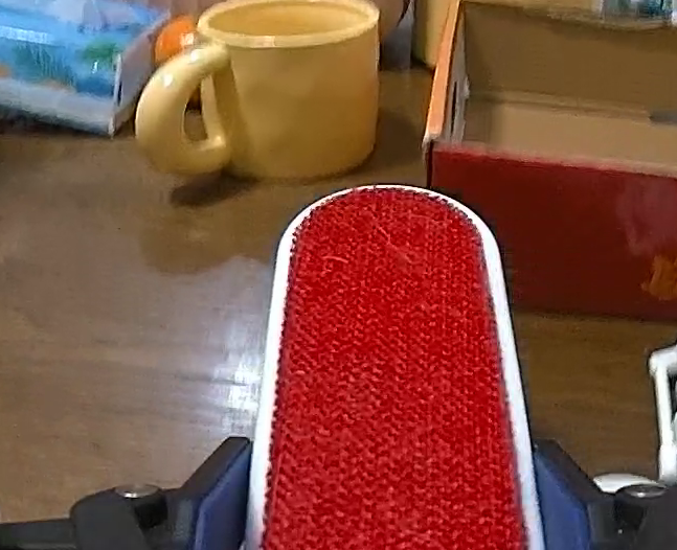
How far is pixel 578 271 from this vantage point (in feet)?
0.960

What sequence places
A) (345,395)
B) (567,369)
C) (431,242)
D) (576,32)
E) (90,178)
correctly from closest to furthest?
(345,395) < (431,242) < (567,369) < (90,178) < (576,32)

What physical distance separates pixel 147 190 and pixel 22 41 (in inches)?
5.25

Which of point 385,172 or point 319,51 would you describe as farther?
point 385,172

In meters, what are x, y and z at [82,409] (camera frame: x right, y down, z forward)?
(-0.092, 0.048, 0.267)

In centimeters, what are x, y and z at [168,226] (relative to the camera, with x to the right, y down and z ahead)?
(-8.2, -2.3, 37.1)

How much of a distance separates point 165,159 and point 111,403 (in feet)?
0.469

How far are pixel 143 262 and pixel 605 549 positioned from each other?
0.917 feet

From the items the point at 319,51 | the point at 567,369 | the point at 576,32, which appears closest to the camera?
the point at 567,369

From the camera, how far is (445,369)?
15.1 centimetres

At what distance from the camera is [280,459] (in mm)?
136

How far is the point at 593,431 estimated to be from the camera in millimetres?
255

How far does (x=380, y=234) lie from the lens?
18.1 centimetres

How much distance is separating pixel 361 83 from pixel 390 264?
243mm

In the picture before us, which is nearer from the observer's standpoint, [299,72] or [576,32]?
[299,72]

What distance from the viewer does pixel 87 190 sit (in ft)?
1.316

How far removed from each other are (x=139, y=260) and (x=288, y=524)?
0.783 feet

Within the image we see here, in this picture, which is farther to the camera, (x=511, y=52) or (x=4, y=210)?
(x=511, y=52)

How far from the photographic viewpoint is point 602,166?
0.867 feet

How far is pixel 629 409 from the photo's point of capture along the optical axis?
263 mm

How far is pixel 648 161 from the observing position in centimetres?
42.6

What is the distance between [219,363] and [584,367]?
13.6 centimetres

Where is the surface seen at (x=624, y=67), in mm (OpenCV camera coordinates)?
(180, -132, 462)
